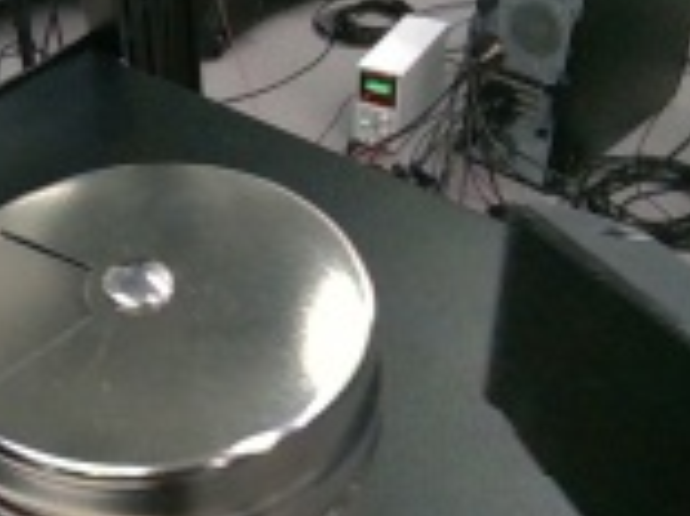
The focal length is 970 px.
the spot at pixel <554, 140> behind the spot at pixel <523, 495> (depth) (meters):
1.384
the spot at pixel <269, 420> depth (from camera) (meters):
0.075
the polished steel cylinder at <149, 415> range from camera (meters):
0.074
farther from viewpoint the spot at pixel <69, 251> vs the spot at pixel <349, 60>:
spot at pixel <349, 60>
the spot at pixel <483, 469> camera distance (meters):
0.171
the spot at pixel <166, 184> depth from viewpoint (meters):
0.079
